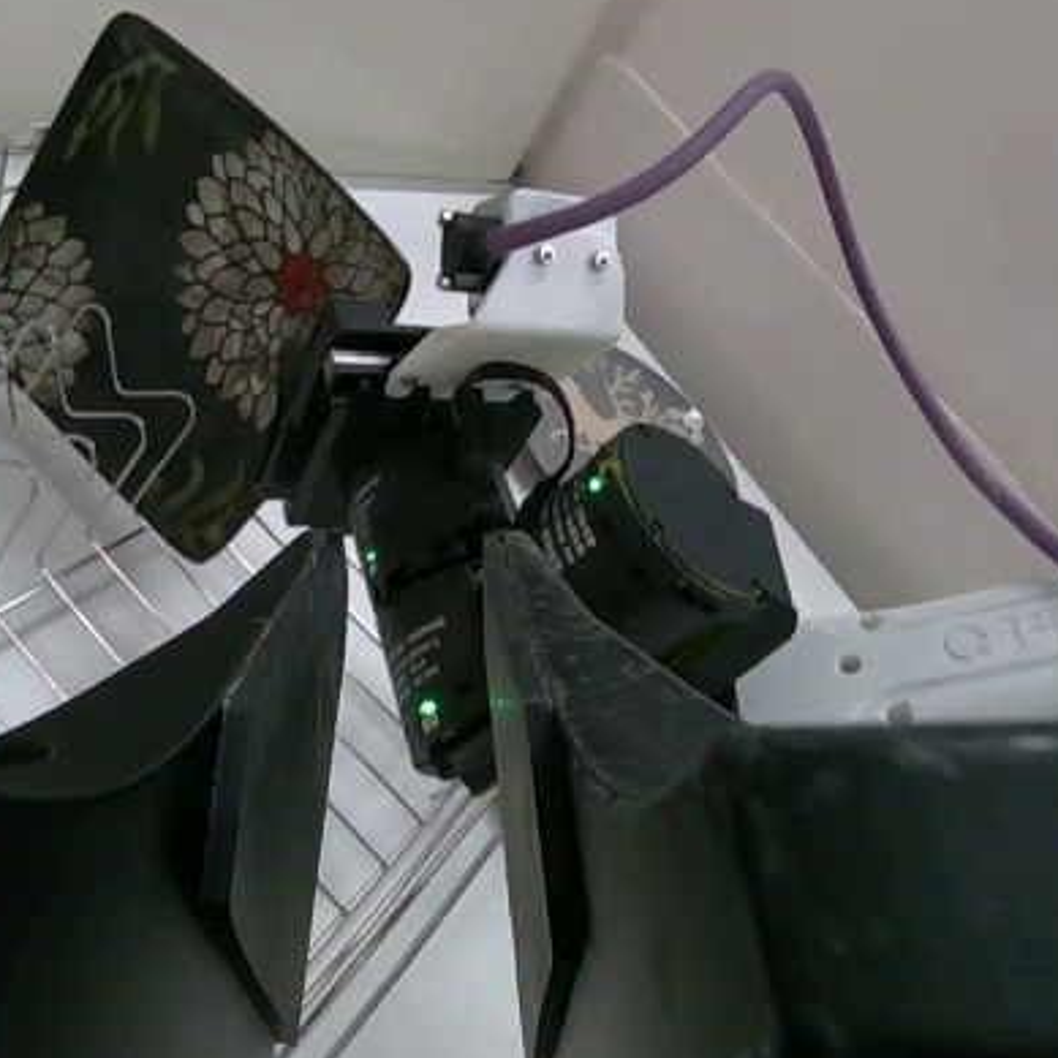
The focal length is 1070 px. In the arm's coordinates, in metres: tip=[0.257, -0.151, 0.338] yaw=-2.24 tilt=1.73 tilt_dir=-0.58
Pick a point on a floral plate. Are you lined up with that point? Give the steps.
Floral plate: at (175, 246)
Going straight down, the gripper lands: below the image
Error right in the image ≈ -0.039 m
Error up in the image ≈ 0.314 m
Image right, in the arm's axes = (cos(yaw), sin(yaw)) = (cos(-2.24), sin(-2.24)) = (-0.620, -0.784)
Image up, in the arm's axes = (-sin(yaw), cos(yaw)) = (0.784, -0.620)
Move = error right × image right + error up × image up = -0.039 × (-0.620, -0.784) + 0.314 × (0.784, -0.620) = (0.270, -0.164) m
Target = tip + move = (0.257, -0.151) + (0.270, -0.164) = (0.527, -0.315) m
Distance to move = √(0.270² + (-0.164)²) = 0.316 m
Lined up (within 0.02 m)? 0.316 ≥ 0.02, so no
